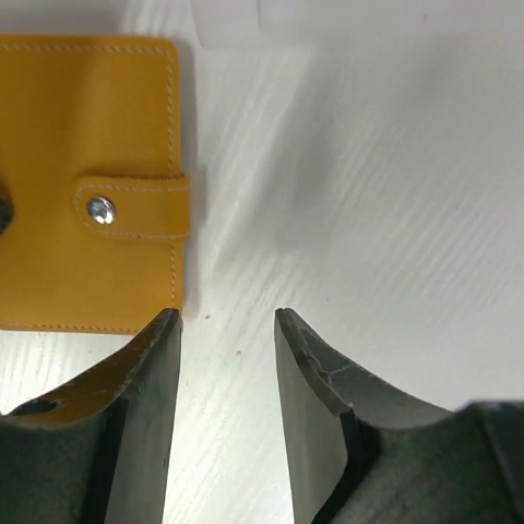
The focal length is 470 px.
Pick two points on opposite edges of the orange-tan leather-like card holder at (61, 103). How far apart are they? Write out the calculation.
Physical size ≈ 10.6 cm
Edges: (56, 36), (56, 330)
Apparent size = 330 − 36 = 294 px
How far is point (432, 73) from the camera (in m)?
0.146
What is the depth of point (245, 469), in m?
0.222
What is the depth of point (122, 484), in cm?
6.9
